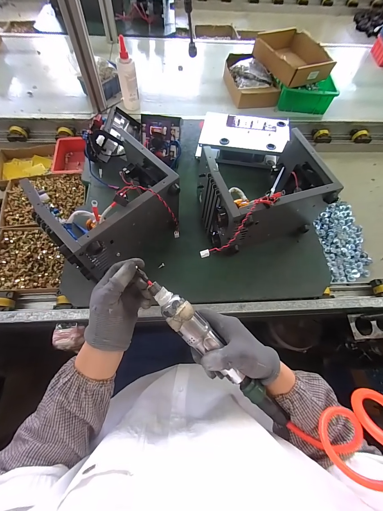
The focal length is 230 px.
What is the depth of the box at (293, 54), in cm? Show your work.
Edge pixels: (262, 32), (318, 82)
Actual size ≈ 24.7 cm
Apparent size = √((318 − 262)² + (82 − 32)²) = 75 px
Distance = focal length × actual size ÷ apparent size = 230 × 24.7 ÷ 75 = 75.7 cm
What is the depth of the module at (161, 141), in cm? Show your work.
Edge pixels: (172, 116), (172, 169)
Actual size ≈ 13.9 cm
Apparent size = 169 − 116 = 53 px
Distance = focal length × actual size ÷ apparent size = 230 × 13.9 ÷ 53 = 60.3 cm
